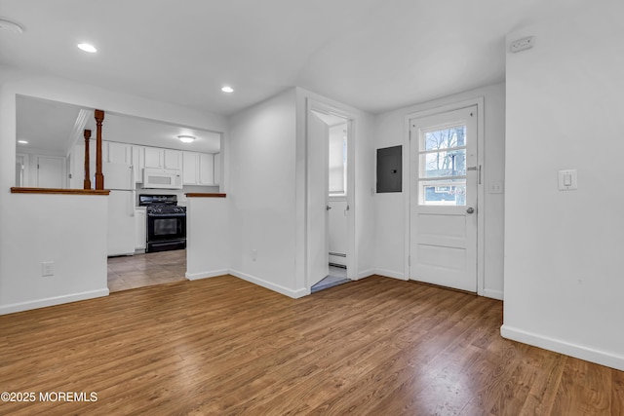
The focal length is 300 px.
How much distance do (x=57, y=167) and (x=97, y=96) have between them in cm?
515

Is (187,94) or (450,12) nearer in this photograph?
(450,12)

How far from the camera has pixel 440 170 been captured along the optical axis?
11.6 feet

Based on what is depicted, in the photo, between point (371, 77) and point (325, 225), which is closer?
point (371, 77)

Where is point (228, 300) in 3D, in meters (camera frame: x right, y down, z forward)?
(-0.86, 0.95, 3.08)

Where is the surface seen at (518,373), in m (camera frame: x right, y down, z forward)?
(1.21, 0.97, 1.75)

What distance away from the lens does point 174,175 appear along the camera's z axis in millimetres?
6598

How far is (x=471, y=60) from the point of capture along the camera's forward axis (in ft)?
8.45

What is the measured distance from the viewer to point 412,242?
378 centimetres

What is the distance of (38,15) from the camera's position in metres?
1.98

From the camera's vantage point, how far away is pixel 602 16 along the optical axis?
1.83 meters

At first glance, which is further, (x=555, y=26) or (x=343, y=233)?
(x=343, y=233)

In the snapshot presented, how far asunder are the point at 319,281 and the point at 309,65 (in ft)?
7.96

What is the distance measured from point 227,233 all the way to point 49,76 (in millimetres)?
2496

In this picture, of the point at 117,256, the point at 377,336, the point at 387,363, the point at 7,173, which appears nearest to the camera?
the point at 387,363

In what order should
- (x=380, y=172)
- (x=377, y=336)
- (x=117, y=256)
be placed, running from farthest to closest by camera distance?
1. (x=117, y=256)
2. (x=380, y=172)
3. (x=377, y=336)

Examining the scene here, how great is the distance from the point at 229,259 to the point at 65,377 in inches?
101

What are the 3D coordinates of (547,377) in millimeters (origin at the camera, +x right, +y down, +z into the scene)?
(1347, 970, 1710)

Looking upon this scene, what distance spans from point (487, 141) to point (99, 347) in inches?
153

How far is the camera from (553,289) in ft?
6.63

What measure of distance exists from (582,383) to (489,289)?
1.56m

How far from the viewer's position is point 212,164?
7.27 m

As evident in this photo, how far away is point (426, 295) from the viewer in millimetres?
3236
